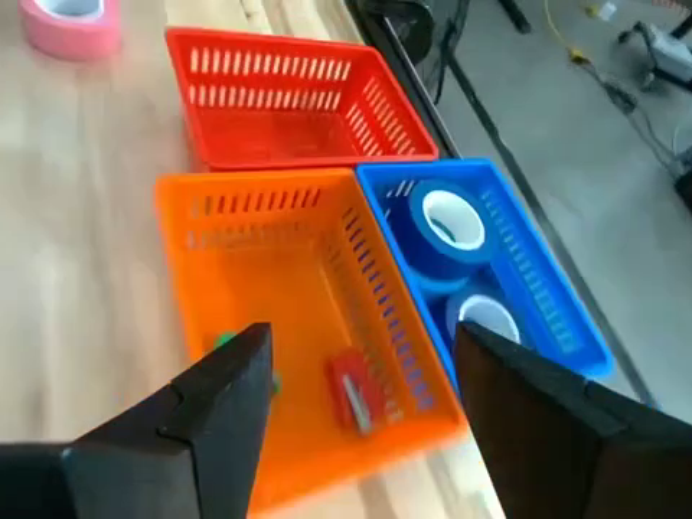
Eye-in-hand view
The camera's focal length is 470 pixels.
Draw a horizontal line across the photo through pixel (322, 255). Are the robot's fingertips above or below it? below
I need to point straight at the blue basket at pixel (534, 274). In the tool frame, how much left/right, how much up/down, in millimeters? right by 121, down by 57
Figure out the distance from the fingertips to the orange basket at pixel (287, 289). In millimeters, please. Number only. 172
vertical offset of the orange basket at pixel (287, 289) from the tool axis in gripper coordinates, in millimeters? down by 58
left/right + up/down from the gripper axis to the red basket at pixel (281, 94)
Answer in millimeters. left by 43, up by 49
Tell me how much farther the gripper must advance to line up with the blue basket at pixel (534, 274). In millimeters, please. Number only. 178
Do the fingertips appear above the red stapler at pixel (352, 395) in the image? yes
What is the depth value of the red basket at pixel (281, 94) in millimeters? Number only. 346
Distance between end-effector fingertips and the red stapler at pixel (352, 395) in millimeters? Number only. 141
